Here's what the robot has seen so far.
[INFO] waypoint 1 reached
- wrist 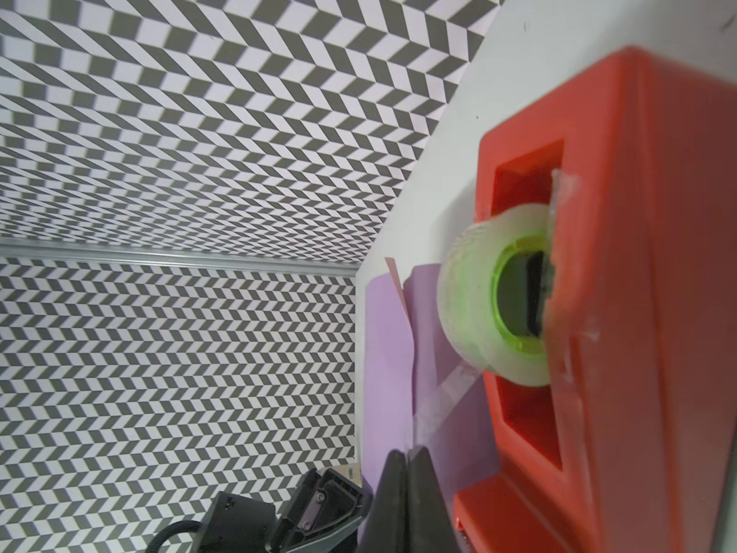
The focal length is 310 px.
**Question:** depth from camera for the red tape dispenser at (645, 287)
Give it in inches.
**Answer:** about 2.7 inches

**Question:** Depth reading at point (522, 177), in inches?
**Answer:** about 3.9 inches

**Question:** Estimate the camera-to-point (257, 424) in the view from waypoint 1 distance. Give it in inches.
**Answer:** about 30.8 inches

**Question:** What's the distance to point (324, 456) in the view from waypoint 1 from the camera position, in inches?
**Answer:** about 32.4 inches

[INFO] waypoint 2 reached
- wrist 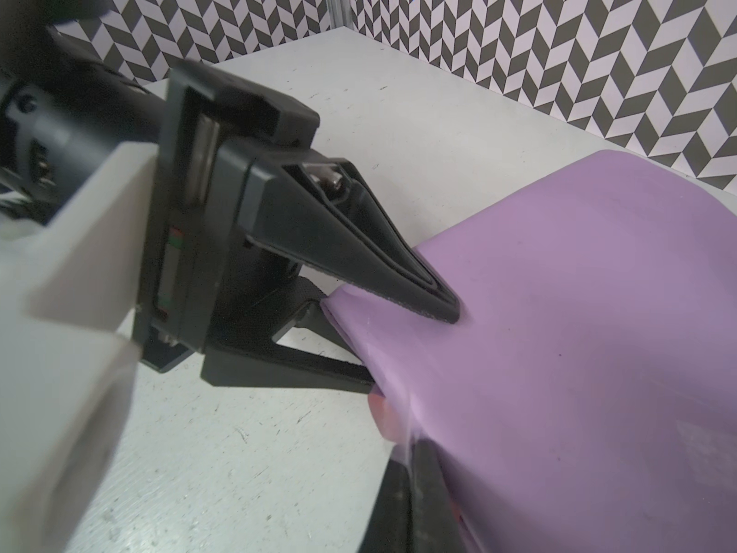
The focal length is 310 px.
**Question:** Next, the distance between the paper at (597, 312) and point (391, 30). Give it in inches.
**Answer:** about 22.8 inches

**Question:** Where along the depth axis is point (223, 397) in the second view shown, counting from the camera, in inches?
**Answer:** about 7.8 inches

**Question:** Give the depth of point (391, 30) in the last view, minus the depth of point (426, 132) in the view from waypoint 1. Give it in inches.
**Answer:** 5.9 inches

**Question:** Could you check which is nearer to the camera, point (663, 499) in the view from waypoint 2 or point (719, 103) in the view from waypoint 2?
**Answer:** point (663, 499) in the view from waypoint 2

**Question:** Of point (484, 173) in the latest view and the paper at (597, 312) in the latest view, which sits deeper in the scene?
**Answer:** point (484, 173) in the latest view

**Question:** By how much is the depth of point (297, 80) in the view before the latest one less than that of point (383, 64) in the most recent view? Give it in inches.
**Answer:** 7.5 inches

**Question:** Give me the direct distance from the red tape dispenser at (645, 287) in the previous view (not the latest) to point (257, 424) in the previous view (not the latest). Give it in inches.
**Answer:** about 33.9 inches

